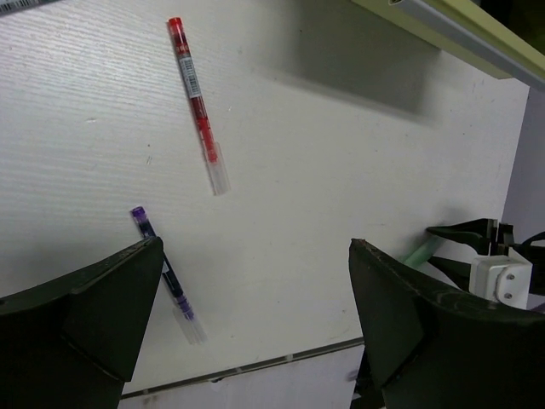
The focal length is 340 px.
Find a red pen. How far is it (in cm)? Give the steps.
Location: (213, 153)
Edge pixels: (175, 18), (223, 192)
Apparent size = sqrt((223 - 175)^2 + (192 - 18)^2) = 180 px
Actual size ≈ 14.2 cm
Distance = focal length * actual size / apparent size = 340 * 14.2 / 180 = 26.8 cm
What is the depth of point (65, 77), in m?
0.22
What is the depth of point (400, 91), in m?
0.41
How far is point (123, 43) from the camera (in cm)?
23.9
